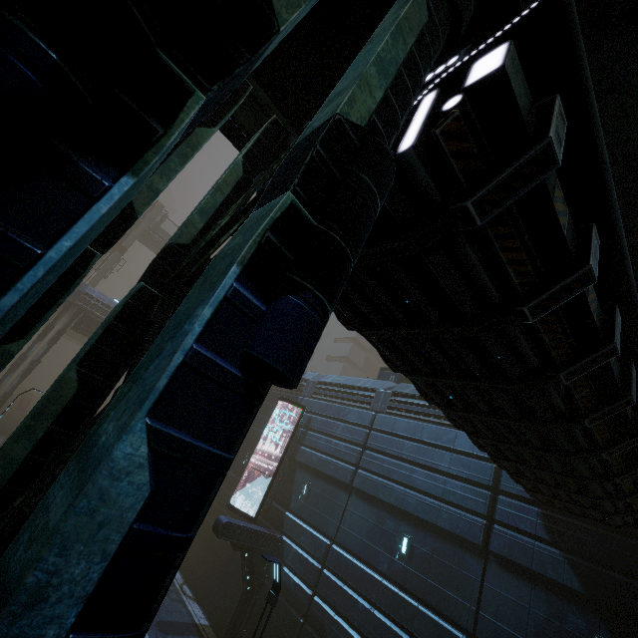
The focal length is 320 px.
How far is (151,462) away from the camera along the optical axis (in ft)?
3.00

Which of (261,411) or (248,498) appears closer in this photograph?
(248,498)

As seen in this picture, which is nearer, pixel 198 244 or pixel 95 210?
pixel 95 210

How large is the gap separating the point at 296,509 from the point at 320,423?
4.46 metres

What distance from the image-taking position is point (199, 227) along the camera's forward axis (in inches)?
145

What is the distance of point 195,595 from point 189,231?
2199cm

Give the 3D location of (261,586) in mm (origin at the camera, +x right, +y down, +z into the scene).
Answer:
(-2638, 12317, 14680)

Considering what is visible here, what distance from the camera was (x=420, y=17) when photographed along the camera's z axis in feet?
6.74

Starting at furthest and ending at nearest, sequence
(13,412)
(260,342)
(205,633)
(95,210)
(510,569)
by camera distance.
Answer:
(13,412) → (205,633) → (510,569) → (260,342) → (95,210)

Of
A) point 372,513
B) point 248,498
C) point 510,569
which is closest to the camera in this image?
point 510,569

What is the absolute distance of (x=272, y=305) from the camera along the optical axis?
1202 mm

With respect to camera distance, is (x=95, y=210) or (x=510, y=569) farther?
(x=510, y=569)

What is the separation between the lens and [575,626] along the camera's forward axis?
8.33 meters

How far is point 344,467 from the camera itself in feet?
51.1

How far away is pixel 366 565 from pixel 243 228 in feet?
50.2

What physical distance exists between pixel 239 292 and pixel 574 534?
12.7 metres

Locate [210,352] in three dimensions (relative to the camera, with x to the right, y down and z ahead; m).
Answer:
(-0.35, 0.11, 1.04)

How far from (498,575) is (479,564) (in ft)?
1.88

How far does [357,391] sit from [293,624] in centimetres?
1039

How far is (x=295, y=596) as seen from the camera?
1348 centimetres

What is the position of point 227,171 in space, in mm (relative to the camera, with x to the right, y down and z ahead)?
(-1123, -1810, 3928)

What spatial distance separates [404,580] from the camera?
11422mm

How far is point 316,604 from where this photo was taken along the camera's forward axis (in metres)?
12.7
